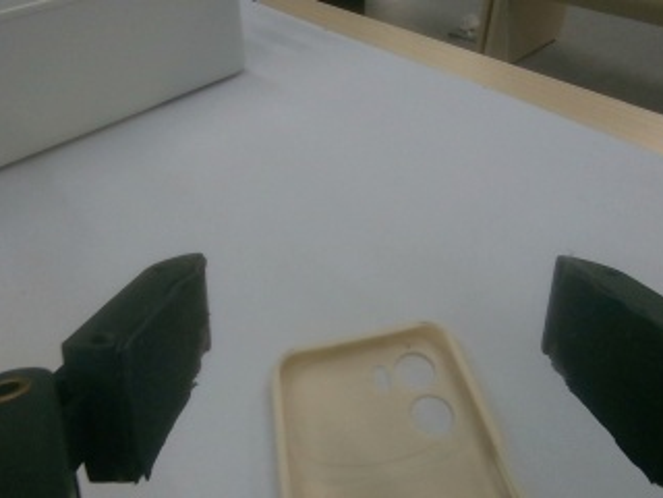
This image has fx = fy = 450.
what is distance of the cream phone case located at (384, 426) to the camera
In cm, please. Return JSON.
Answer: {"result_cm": 18.1}
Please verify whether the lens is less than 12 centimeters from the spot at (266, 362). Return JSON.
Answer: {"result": false}
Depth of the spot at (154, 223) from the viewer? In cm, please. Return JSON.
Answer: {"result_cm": 27.5}
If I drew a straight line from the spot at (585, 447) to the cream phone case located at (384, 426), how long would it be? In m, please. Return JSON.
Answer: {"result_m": 0.077}
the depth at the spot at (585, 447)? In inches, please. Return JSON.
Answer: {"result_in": 6.7}
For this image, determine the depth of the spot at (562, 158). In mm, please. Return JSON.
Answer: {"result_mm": 302}
